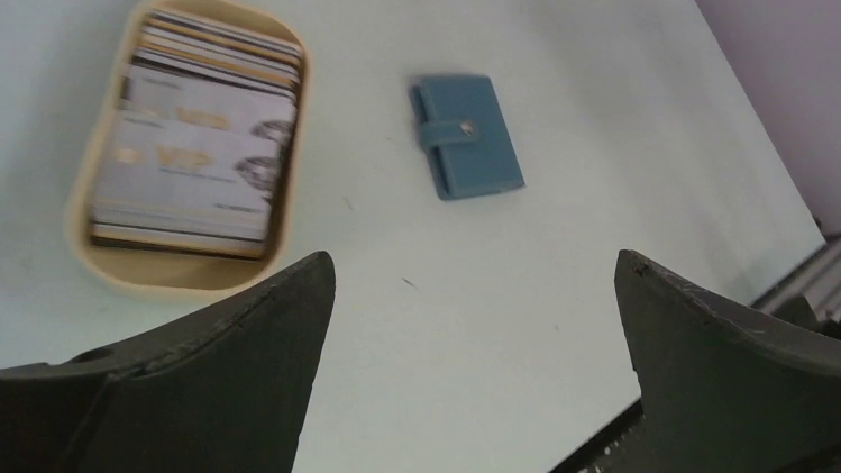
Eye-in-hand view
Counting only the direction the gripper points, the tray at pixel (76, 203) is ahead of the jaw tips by 7.3 cm.
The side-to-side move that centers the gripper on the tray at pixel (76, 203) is 20.0 cm to the left.
